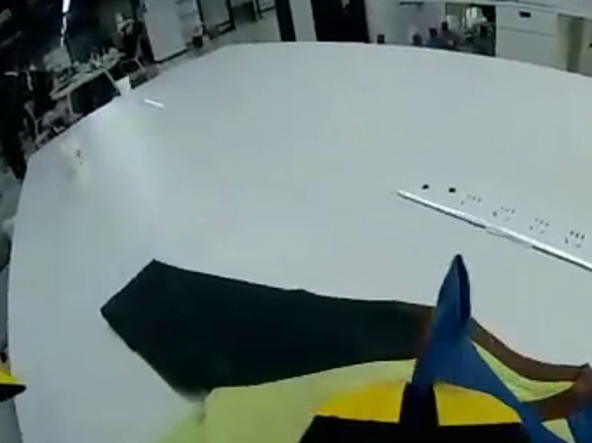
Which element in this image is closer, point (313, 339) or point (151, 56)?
point (313, 339)

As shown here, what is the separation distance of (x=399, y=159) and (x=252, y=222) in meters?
0.218

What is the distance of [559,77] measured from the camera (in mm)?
623

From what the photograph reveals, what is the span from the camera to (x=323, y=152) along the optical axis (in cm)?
56.0

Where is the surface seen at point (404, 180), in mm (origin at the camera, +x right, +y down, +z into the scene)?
(136, -52, 451)

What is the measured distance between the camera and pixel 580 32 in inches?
65.80

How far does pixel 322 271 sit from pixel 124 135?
82.6cm

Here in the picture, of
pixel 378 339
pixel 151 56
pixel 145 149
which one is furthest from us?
pixel 151 56

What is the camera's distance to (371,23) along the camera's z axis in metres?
2.235

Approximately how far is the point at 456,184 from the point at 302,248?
0.666 feet

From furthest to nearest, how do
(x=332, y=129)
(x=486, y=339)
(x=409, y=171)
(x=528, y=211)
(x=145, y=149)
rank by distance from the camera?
(x=145, y=149) > (x=332, y=129) > (x=409, y=171) > (x=528, y=211) > (x=486, y=339)

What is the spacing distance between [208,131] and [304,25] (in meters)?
2.313

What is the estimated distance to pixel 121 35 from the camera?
457.5cm

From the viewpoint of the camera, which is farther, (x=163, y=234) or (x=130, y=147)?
(x=130, y=147)

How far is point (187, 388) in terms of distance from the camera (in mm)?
303

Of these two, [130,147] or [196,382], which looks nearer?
[196,382]

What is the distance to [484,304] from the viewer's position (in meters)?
0.282

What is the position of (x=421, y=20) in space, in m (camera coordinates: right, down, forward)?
(0.837, -1.504, 2.321)

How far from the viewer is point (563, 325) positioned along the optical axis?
0.780 feet

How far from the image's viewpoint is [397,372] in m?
0.256

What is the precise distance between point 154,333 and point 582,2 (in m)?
2.874

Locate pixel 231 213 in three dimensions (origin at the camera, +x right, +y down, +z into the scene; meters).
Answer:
(-0.088, -0.010, 0.494)

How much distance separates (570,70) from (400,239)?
242.1 centimetres
